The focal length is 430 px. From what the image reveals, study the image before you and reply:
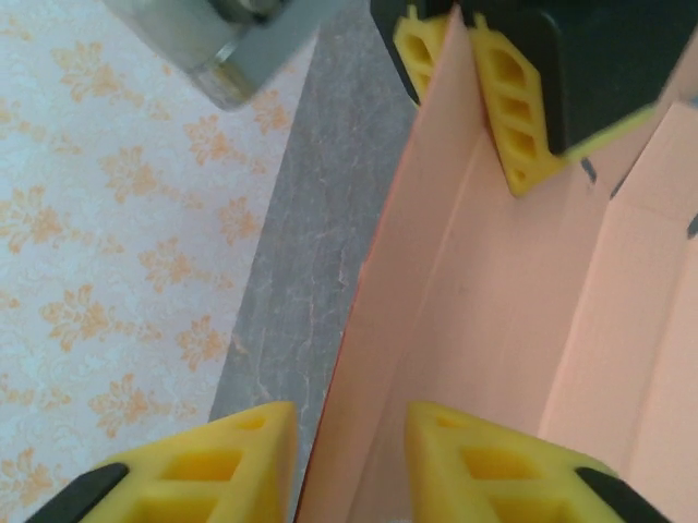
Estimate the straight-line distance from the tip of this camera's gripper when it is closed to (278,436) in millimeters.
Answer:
23

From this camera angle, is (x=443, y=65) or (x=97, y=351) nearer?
(x=443, y=65)

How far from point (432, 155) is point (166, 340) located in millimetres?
407

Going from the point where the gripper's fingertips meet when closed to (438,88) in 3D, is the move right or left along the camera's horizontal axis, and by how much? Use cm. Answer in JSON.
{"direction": "right", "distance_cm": 2.1}

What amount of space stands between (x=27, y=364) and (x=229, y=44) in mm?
404

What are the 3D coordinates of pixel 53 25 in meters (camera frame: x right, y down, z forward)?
(-0.250, -0.204, 0.366)

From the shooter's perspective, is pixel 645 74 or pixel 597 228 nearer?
pixel 645 74

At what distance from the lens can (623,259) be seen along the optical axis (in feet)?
0.582

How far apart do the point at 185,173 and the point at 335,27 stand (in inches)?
11.02

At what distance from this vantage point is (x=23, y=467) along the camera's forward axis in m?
0.358

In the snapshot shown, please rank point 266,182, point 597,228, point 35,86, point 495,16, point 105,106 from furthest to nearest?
point 266,182
point 105,106
point 35,86
point 597,228
point 495,16

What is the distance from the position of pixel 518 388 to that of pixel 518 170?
85 millimetres

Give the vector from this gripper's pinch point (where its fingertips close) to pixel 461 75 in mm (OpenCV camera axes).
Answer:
(28, -81, 13)

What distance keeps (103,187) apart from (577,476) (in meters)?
0.436

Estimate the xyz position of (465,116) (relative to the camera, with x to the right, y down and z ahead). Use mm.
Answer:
(32, -39, 114)

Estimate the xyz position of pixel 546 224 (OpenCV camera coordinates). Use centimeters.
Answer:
(7.7, -1.4, 16.2)

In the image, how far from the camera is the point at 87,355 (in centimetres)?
39.0

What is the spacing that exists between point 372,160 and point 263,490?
38.6 cm

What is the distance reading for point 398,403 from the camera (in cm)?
10.8

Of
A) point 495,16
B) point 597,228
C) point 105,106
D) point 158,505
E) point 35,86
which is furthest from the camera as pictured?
point 105,106

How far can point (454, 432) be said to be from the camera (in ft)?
0.246

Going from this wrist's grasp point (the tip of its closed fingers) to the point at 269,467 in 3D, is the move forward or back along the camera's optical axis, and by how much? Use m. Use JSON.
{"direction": "back", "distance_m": 0.026}

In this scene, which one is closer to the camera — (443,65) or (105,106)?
(443,65)

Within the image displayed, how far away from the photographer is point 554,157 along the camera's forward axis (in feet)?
0.362

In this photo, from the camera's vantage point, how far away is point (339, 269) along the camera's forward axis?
407mm

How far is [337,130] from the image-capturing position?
1.568 ft

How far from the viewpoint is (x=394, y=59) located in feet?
0.444
